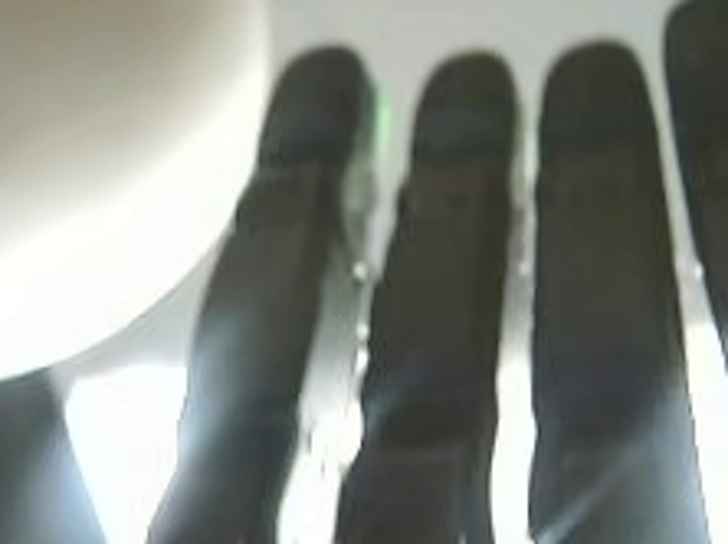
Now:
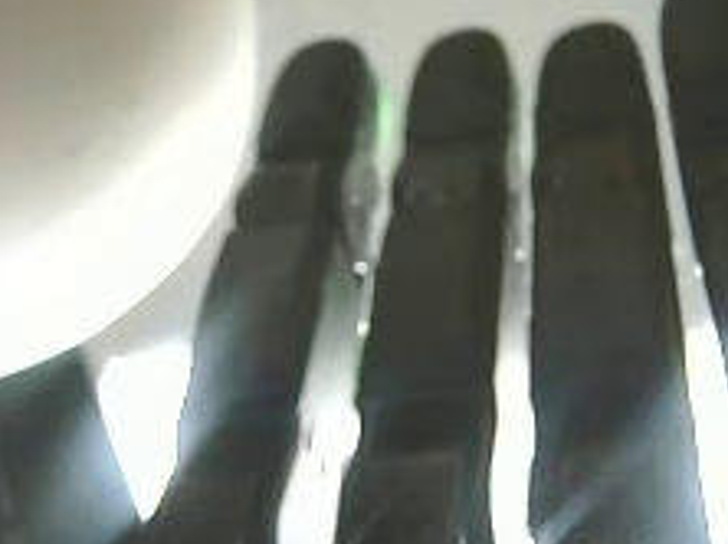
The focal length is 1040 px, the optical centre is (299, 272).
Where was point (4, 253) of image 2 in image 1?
[41, 239]
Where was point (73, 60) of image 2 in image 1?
[109, 49]
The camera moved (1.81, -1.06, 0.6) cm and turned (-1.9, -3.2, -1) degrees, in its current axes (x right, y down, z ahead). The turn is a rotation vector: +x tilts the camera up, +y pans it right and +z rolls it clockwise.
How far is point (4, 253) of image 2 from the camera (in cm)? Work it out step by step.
In image 1: (41, 239)
Lens distortion: small
Without the rotation = (41, 239) rotated by (1.9, 3.2, 1) degrees = (102, 201)
Disparity in x = 102 - 4 = 98 px
Pixels from centre = 102 - 299 = -197 px
Depth = (focal length * move right - pixels from centre * move ahead) / disparity = (1040 * 1.81 - (-197) * 0.6) / 98 = (1882.4 - (-118.2)) / 98 = 2000.6 / 98 = 20.4 cm
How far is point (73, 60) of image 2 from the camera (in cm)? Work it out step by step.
In image 1: (109, 49)
Lens distortion: small
Without the rotation = (109, 49) rotated by (1.9, 3.2, 1) degrees = (171, 12)
Disparity in x = 171 - 73 = 98 px
Pixels from centre = 171 - 299 = -128 px
Depth = (focal length * move right - pixels from centre * move ahead) / disparity = (1040 * 1.81 - (-128) * 0.6) / 98 = (1882.4 - (-76.8)) / 98 = 1959.2 / 98 = 20.0 cm
